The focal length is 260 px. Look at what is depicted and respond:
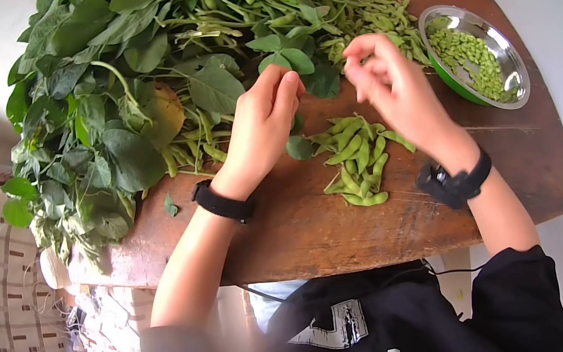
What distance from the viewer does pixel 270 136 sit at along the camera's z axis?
24.5 cm

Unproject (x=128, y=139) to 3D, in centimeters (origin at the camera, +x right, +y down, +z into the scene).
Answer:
(-19.0, -5.0, 27.7)

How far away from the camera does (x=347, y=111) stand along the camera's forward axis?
0.362 metres

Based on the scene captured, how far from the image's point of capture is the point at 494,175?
0.213 m

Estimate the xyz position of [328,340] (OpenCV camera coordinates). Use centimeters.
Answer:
(5.3, 19.0, 24.9)

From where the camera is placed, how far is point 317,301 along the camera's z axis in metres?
0.404

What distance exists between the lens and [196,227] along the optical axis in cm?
25.9

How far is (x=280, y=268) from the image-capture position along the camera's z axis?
0.315 metres

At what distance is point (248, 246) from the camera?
0.324m

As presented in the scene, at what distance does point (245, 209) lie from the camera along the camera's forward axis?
0.335 m

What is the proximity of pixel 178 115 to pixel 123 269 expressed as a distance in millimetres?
263

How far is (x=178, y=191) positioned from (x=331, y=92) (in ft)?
0.879

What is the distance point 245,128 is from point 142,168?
157 mm

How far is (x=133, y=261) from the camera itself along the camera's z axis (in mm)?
346

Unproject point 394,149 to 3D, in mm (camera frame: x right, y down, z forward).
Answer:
(155, -39, 332)

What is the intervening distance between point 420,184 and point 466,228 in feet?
0.353

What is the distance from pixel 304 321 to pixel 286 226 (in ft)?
0.673
